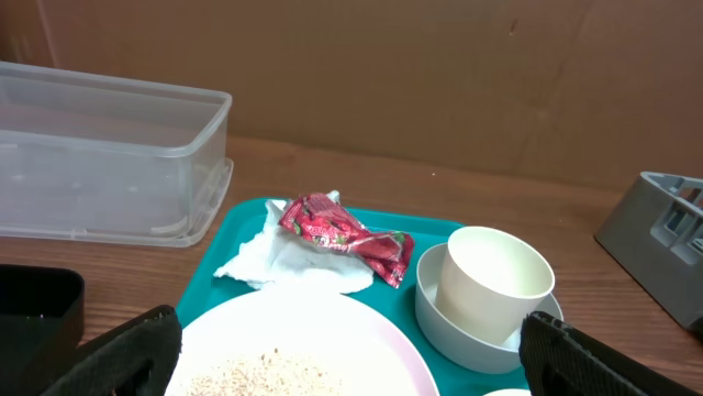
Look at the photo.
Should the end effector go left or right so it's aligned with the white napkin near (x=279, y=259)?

left

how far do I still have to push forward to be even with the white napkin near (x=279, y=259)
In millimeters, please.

204

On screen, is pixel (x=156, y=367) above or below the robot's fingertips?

Below.

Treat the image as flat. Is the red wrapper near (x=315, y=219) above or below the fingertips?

Above.

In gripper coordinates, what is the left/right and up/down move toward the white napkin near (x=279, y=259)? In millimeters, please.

left by 68, then down by 125

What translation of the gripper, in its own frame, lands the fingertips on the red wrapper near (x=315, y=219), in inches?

left by 1.3, then down by 3.6, then forward by 8.6

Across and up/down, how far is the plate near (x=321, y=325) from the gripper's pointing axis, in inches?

left by 1.0, then down by 5.6

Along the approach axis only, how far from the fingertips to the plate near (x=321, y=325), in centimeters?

14.0

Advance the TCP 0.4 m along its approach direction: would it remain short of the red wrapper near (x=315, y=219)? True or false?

False.

